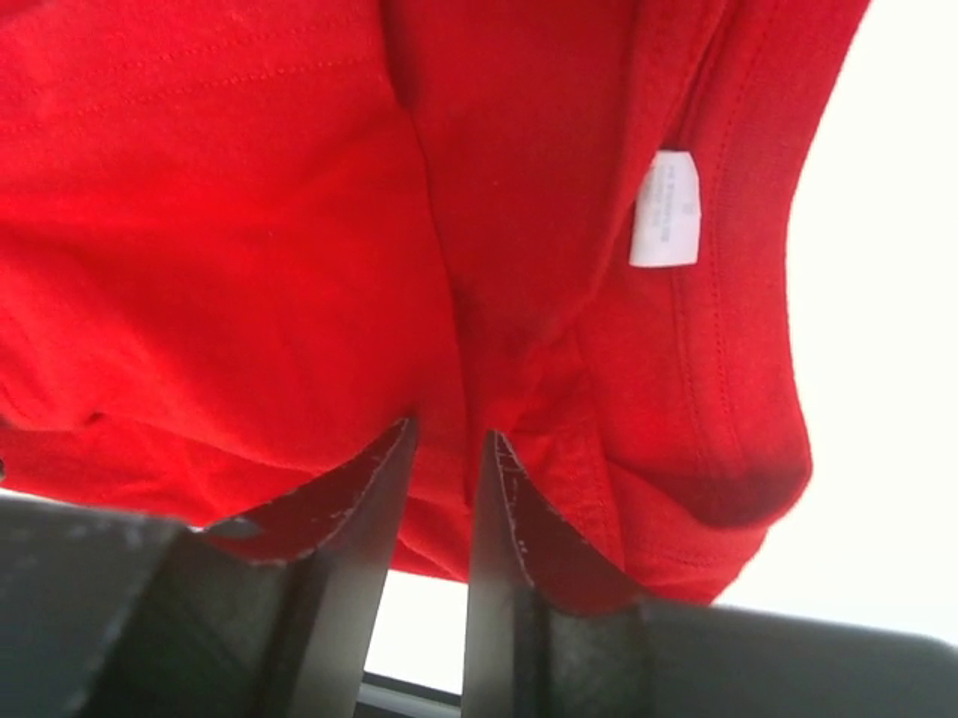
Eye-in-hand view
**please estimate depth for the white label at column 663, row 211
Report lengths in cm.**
12.3 cm.

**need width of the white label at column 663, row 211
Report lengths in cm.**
roughly 1.4 cm

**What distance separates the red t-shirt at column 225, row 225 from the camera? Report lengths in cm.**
About 15.0 cm from the camera.

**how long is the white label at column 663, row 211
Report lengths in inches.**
Estimated 1.0 in.

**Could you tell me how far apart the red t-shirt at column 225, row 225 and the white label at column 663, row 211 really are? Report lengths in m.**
Approximately 0.108 m.

